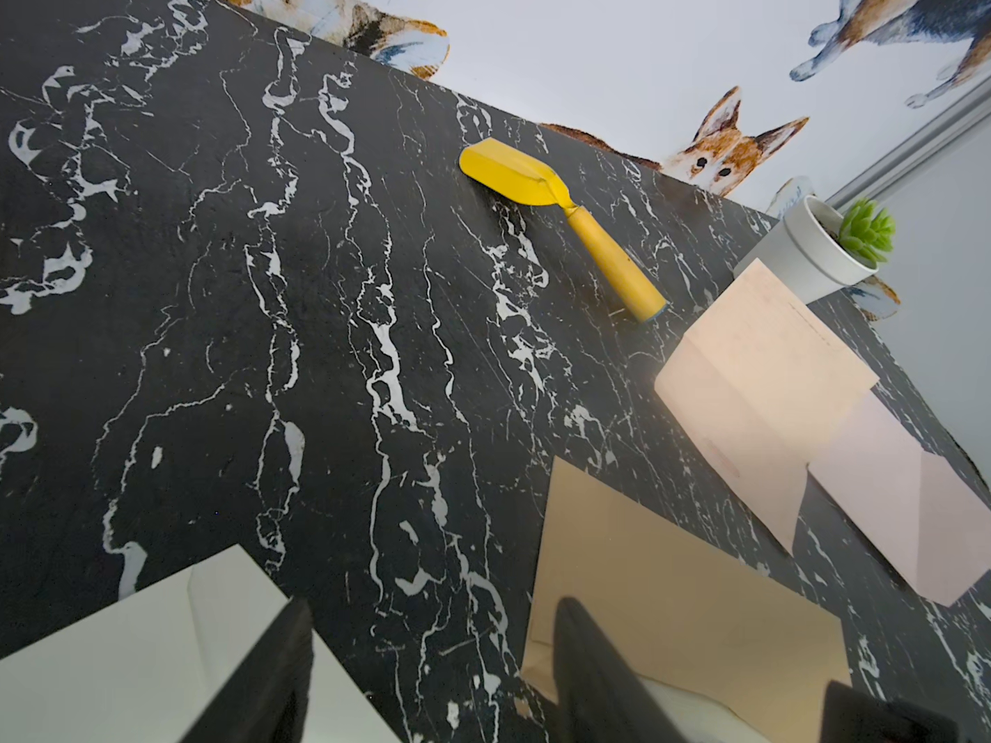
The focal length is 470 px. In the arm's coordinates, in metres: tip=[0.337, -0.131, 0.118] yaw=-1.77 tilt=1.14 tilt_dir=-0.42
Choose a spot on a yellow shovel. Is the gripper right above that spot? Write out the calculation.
Yellow shovel: at (494, 163)
Going straight down, the gripper lands at: (310, 667)
Offset right in the picture ≈ 0.089 m
Offset up in the picture ≈ 0.320 m
Picture right, in the arm's axes = (cos(yaw), sin(yaw)) = (cos(-1.77), sin(-1.77)) = (-0.198, -0.980)
Picture up, in the arm's axes = (-sin(yaw), cos(yaw)) = (0.980, -0.198)
Move = offset right * picture right + offset up * picture up = 0.089 * (-0.198, -0.980) + 0.320 * (0.980, -0.198) = (0.296, -0.151) m
Target = tip + move = (0.337, -0.131) + (0.296, -0.151) = (0.633, -0.282) m
Distance to move = sqrt(0.296^2 + (-0.151)^2) = 0.332 m
Lined up (within 0.02 m)? 0.332 >= 0.02, so no
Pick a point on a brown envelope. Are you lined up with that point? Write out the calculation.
Brown envelope: at (707, 627)
Going straight down, the gripper lands at: (310, 667)
Offset right in the picture ≈ 0.218 m
Offset up in the picture ≈ 0.024 m
Picture right, in the arm's axes = (cos(yaw), sin(yaw)) = (cos(-1.77), sin(-1.77)) = (-0.198, -0.980)
Picture up, in the arm's axes = (-sin(yaw), cos(yaw)) = (0.980, -0.198)
Move = offset right * picture right + offset up * picture up = 0.218 * (-0.198, -0.980) + 0.024 * (0.980, -0.198) = (-0.020, -0.218) m
Target = tip + move = (0.337, -0.131) + (-0.020, -0.218) = (0.317, -0.349) m
Distance to move = sqrt((-0.020)^2 + (-0.218)^2) = 0.219 m
Lined up (within 0.02 m)? 0.219 >= 0.02, so no
